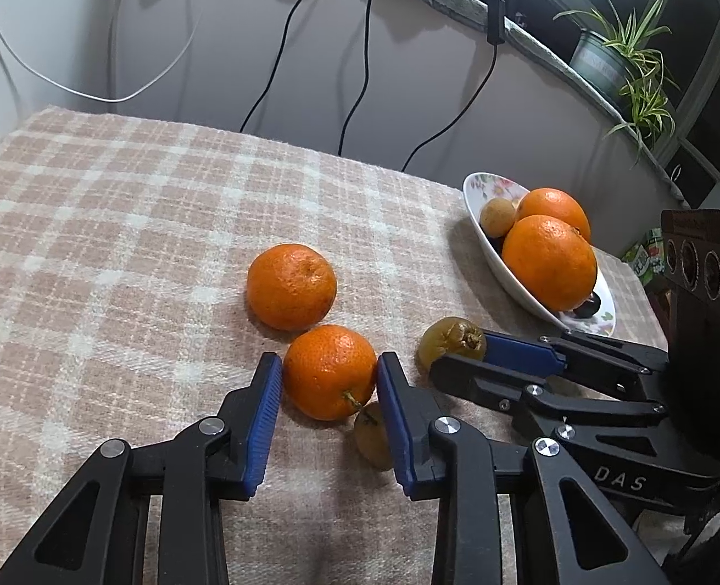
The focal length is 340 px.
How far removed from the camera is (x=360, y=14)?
294mm

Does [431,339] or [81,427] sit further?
[431,339]

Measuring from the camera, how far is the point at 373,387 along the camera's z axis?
12.7 cm

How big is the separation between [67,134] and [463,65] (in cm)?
44.8

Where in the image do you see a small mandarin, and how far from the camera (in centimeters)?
(330, 382), 11.4 centimeters

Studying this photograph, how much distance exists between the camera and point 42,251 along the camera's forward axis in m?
0.111

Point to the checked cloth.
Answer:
(89, 217)

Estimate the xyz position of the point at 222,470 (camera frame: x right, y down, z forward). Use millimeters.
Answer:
(-31, 42, 66)

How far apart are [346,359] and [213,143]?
0.619ft

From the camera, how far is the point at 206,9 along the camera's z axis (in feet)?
0.827

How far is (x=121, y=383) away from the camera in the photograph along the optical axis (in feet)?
0.332

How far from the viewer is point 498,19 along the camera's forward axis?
280 mm

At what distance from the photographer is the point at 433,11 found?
11.55 inches

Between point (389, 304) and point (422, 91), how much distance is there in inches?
13.66

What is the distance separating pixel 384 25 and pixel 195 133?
10.66 inches

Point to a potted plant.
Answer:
(627, 53)

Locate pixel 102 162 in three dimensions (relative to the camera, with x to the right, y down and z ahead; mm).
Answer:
(-165, -83, 159)

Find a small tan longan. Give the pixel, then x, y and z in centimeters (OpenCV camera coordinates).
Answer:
[371, 437], at (0.5, 5.4, 11.8)

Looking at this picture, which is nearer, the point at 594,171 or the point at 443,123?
the point at 443,123

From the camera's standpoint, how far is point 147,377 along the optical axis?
108mm

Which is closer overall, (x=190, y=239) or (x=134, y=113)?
(x=190, y=239)
